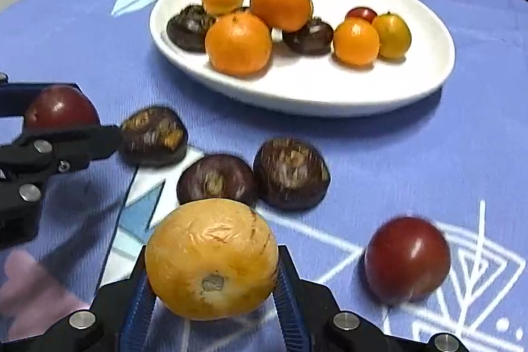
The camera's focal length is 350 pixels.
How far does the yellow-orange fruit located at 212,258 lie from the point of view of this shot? 9.5 centimetres.
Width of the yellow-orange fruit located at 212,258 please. 4.1 centimetres.
